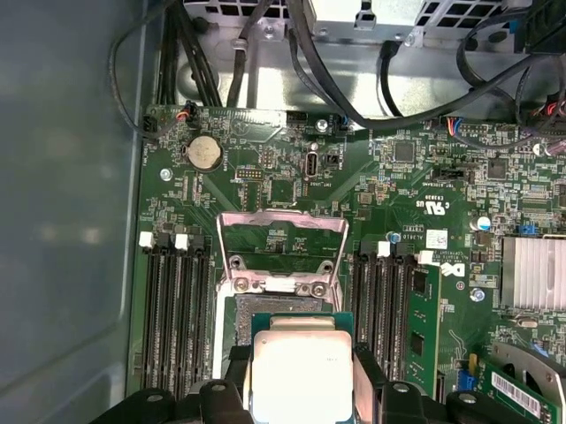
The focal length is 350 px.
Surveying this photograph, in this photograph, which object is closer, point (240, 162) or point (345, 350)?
point (345, 350)

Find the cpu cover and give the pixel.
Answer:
(282, 218)

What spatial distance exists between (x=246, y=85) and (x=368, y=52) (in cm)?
8.5

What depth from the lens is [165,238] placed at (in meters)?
0.198

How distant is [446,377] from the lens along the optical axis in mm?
211

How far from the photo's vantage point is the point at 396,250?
0.648 ft

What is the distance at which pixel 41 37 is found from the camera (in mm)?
128

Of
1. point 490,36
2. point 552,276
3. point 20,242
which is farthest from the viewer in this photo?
point 490,36

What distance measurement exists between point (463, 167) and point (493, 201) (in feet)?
0.093

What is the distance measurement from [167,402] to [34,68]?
0.406 ft

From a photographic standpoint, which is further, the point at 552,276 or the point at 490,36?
the point at 490,36

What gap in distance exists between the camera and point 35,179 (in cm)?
13.0

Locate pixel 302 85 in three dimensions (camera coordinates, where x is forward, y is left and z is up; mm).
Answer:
(233, -14, 87)

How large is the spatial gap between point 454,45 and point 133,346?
0.284 meters

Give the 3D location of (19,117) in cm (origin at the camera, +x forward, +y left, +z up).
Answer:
(12.0, 9.0, 3.4)

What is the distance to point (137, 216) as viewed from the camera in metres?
0.216

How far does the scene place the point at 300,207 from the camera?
216mm

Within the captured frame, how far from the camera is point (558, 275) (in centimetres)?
20.0
